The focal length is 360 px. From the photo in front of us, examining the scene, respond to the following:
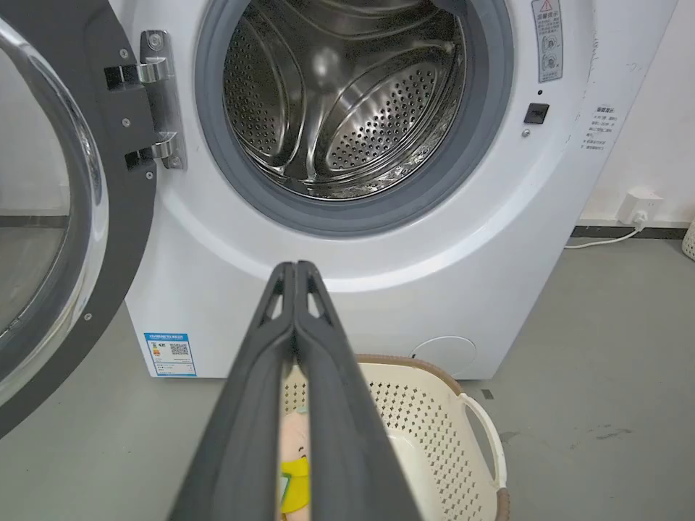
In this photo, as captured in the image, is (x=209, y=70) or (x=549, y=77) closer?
(x=209, y=70)

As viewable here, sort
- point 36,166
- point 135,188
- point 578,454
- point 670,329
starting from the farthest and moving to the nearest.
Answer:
point 670,329
point 578,454
point 135,188
point 36,166

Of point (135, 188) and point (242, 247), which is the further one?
point (242, 247)

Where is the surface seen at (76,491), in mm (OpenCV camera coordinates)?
(-383, 331, 448)

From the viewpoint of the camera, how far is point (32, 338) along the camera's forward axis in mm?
236

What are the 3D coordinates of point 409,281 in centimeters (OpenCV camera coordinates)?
(8.2, 2.9, 50.5)

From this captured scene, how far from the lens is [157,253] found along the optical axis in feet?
1.41

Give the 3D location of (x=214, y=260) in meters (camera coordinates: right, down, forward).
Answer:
(-0.177, 0.001, 0.448)

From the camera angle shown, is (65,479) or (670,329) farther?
(670,329)

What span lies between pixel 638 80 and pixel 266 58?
556 mm

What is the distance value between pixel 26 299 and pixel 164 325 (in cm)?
24.6

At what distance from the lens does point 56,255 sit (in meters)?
0.27

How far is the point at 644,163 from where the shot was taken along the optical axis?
1065mm

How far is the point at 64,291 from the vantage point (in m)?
0.24

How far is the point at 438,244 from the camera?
19.46 inches

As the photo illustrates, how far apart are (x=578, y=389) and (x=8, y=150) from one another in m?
0.89

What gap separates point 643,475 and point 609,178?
2.619ft

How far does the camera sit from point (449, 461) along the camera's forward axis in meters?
0.49

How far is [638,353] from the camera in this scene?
2.625 ft

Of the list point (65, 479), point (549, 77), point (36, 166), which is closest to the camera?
point (36, 166)

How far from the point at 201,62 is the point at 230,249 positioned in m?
0.23

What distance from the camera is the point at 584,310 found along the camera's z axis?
89.9 centimetres

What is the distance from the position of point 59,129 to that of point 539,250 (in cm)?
53.2
